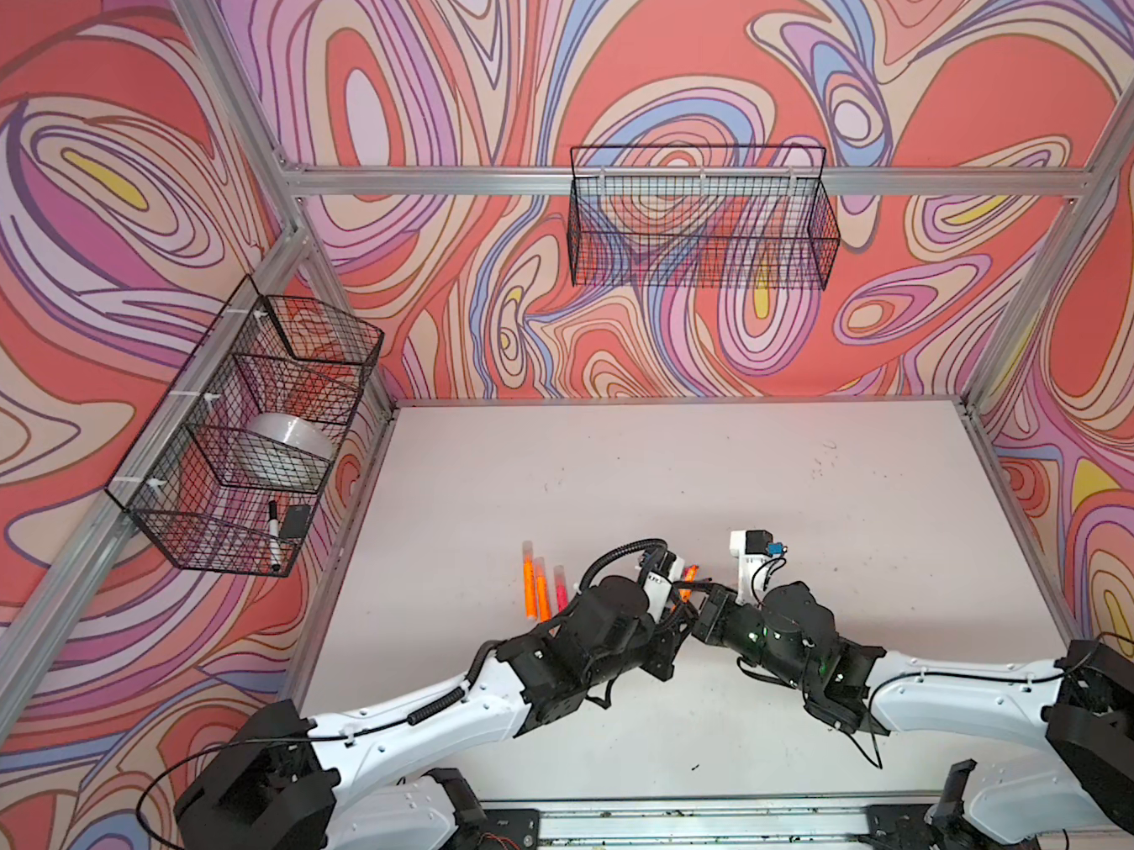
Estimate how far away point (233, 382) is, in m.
0.78
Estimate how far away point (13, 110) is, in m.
0.54
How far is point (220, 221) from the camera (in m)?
0.80
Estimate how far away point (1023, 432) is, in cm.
114.0
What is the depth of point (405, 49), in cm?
81.3
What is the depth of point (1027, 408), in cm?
112.7
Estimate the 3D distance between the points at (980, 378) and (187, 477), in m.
1.31
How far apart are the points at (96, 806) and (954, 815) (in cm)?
86.4
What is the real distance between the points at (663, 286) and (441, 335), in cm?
42.5
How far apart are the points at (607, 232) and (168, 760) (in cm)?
92.0
